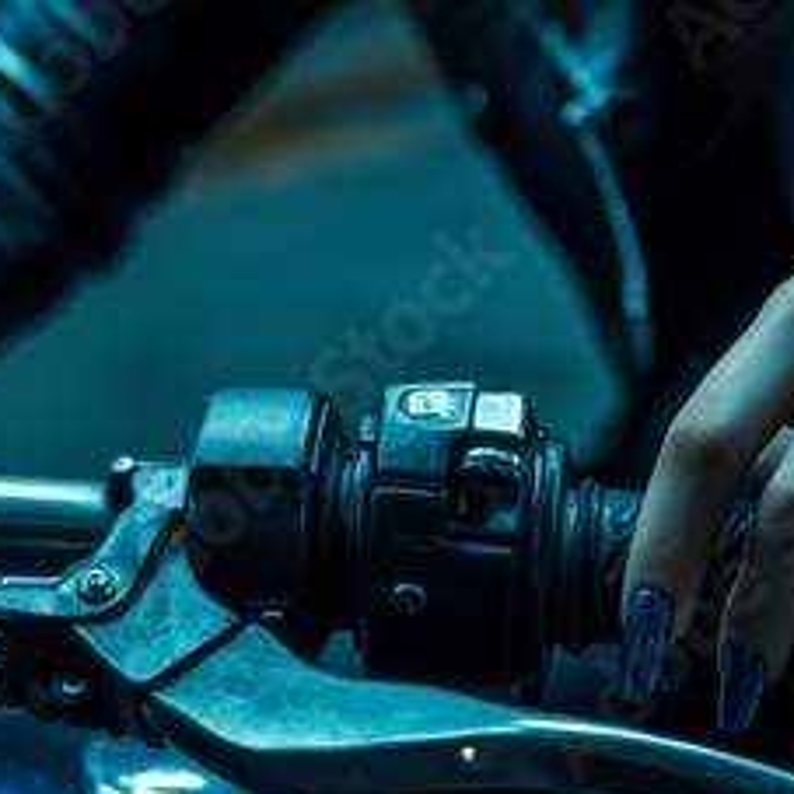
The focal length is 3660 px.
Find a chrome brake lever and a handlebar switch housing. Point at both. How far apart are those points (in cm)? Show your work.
Chrome brake lever: pixel (407, 729), depth ≈ 58.4 cm
Handlebar switch housing: pixel (452, 536), depth ≈ 60.1 cm
Offset in the image plane ≈ 3.1 cm
Depth offset = 60.1 - 58.4 = 1.7 cm
Distance = √(offset in the image plane² + depth offset²) = √(3.1² + 1.7²) = 3.5 cm
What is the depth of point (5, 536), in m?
0.641
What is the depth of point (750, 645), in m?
0.605
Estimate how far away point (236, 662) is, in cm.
60.3
